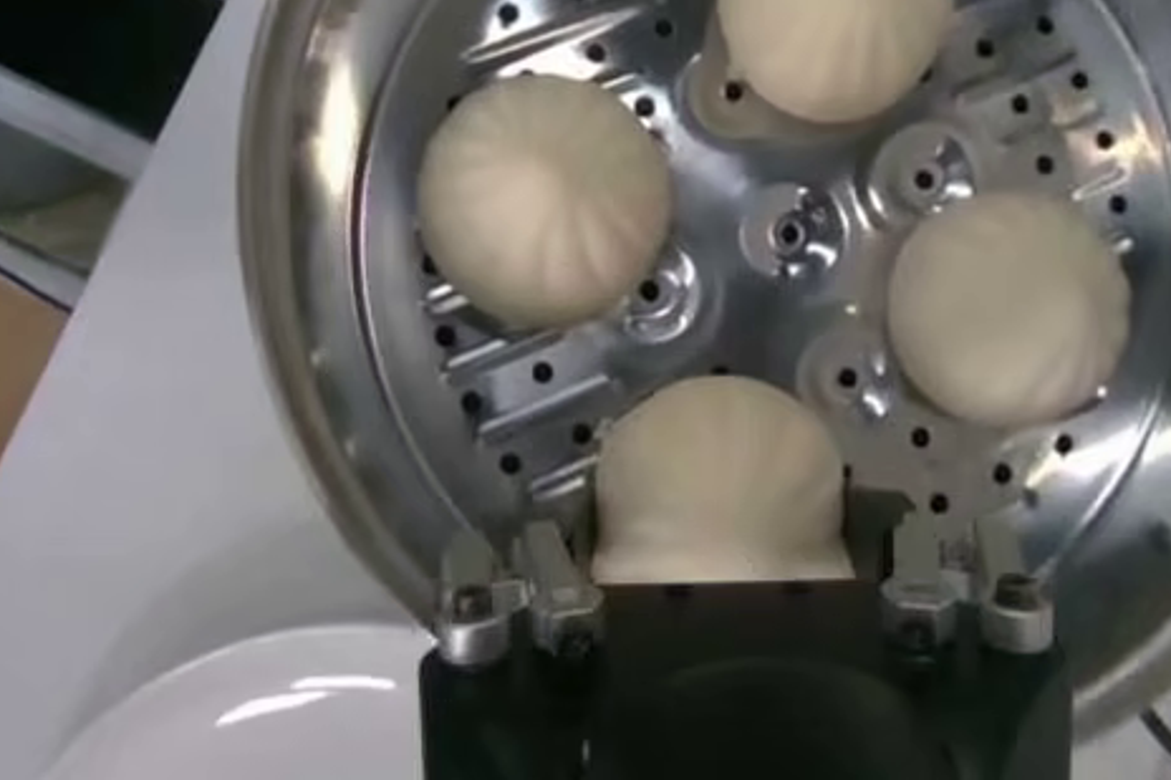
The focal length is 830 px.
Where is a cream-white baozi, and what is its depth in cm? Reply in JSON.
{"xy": [546, 177], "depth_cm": 22.1}
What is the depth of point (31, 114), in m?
0.89
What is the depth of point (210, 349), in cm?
40.1
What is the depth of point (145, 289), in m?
0.40
